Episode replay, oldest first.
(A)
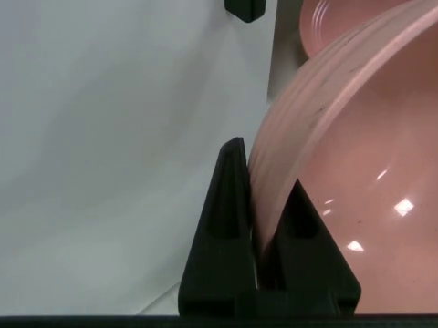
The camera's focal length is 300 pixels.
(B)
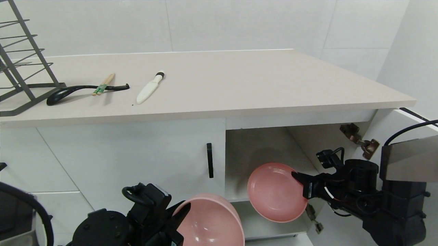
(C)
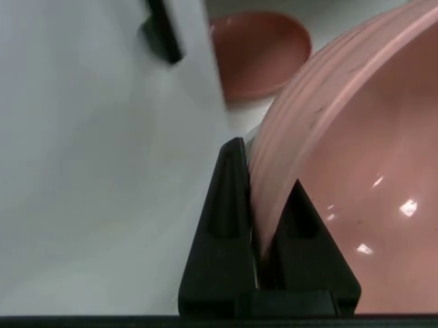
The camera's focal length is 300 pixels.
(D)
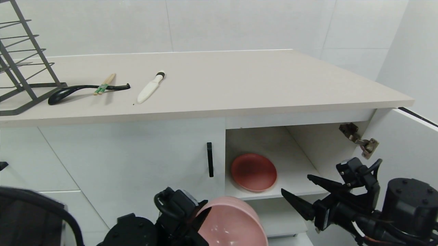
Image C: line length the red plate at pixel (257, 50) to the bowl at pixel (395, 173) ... 320 millimetres.
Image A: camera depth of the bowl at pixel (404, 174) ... 154 millimetres.
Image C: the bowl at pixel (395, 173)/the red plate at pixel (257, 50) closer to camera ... The bowl.
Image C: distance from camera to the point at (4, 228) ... 189 millimetres.
